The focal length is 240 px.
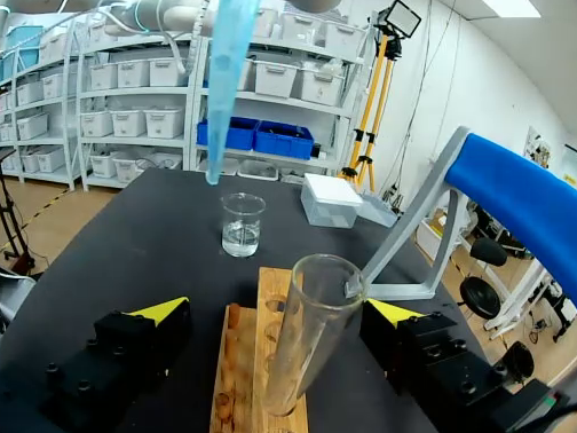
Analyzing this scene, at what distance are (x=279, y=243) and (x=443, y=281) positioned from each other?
186.1cm

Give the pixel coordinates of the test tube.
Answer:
[302, 333]

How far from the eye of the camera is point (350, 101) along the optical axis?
74.12 inches

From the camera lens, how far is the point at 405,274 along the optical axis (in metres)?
0.40

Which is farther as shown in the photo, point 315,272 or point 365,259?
point 365,259

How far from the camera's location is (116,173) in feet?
5.96

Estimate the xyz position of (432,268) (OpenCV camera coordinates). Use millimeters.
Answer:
(233, 83, 335)

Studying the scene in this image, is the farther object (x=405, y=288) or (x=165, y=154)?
(x=165, y=154)

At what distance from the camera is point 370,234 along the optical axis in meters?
0.50

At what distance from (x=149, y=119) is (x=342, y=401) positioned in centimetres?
201.2

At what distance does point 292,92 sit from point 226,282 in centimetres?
162.8

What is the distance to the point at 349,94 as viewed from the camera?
6.076 feet

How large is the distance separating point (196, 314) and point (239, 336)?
0.223 feet

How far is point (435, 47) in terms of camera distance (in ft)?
5.68

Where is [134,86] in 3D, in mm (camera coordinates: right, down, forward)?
(-1202, -1034, 1415)

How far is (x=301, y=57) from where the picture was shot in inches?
66.47

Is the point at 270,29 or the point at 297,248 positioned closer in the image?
the point at 297,248

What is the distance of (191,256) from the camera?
1.143ft
